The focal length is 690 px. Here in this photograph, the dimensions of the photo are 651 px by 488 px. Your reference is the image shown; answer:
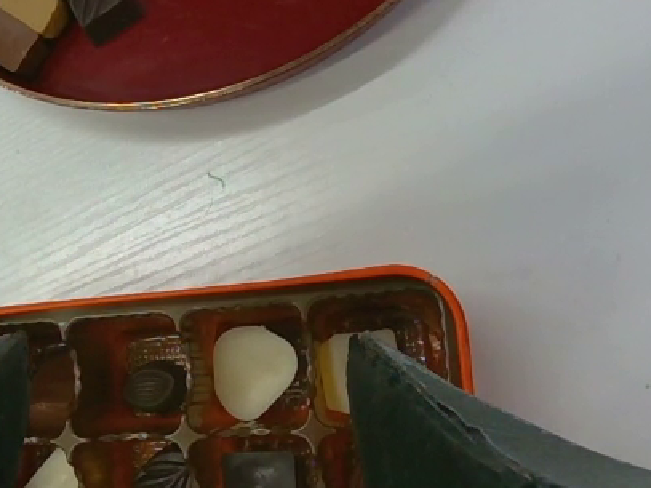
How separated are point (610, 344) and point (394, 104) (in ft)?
0.390

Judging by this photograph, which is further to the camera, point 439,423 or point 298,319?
point 298,319

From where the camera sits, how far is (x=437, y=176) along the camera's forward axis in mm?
282

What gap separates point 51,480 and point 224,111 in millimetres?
167

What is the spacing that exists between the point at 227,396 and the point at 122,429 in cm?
4.4

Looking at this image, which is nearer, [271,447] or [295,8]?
[271,447]

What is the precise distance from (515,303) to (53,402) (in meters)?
0.175

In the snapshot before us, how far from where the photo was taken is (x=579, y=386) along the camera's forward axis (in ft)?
0.865

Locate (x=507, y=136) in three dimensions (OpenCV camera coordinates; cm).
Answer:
(6.7, -4.0, 28.2)

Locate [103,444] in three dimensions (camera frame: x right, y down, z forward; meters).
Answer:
(-0.083, 0.075, 0.247)

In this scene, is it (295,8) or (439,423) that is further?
(295,8)

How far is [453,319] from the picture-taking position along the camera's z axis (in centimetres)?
21.5

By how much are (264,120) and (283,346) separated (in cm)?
9.8

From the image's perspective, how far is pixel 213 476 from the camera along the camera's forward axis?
246mm

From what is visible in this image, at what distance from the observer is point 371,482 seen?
0.130m

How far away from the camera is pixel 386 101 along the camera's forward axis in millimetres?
289

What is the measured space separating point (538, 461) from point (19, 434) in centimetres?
9.6

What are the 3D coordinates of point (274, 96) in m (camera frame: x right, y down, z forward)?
(-0.023, -0.062, 0.294)

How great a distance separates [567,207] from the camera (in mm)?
275

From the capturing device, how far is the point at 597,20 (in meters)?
0.286

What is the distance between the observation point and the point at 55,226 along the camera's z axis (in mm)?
294

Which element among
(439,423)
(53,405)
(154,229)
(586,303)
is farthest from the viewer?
(154,229)

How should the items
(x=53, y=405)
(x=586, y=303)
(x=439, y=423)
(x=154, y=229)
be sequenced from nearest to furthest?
(x=439, y=423) → (x=53, y=405) → (x=586, y=303) → (x=154, y=229)
